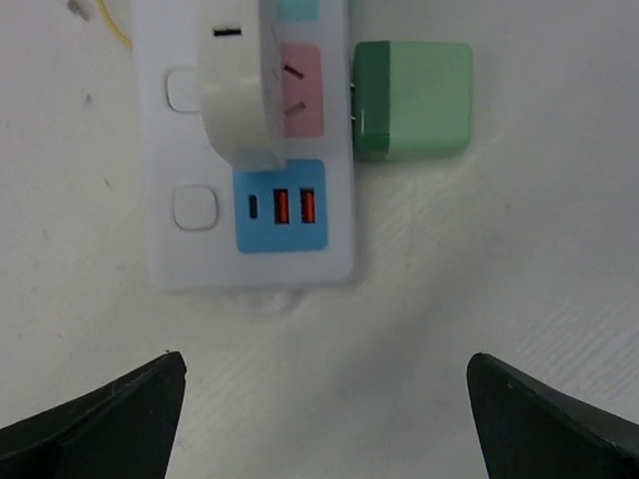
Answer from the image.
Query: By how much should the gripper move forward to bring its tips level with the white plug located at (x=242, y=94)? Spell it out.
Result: four centimetres
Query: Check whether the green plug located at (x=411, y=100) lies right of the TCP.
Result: yes
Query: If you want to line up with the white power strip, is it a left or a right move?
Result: left
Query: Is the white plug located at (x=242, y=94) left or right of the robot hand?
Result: left
